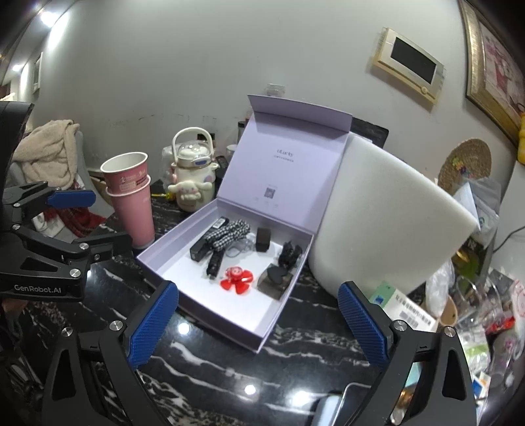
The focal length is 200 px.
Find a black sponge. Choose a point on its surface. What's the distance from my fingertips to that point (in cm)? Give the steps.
Where the fingertips would meet: pixel (260, 279), depth ~ 12.9 cm
Black sponge: pixel (263, 232), depth ~ 38.3 cm
Ahead = object depth - fingertip depth = 38.3 - 12.9 = 25.4 cm
Right of the fingertips ~ 0.8 cm
Down from the fingertips ~ -1.9 cm
Straight-line distance = sqrt(ahead**2 + right**2 + down**2) = sqrt(25.4**2 + 0.8**2 + (-1.9)**2) = 25.5 cm
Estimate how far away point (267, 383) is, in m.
0.20
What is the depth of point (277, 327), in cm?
27.4
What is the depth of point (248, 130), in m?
0.42
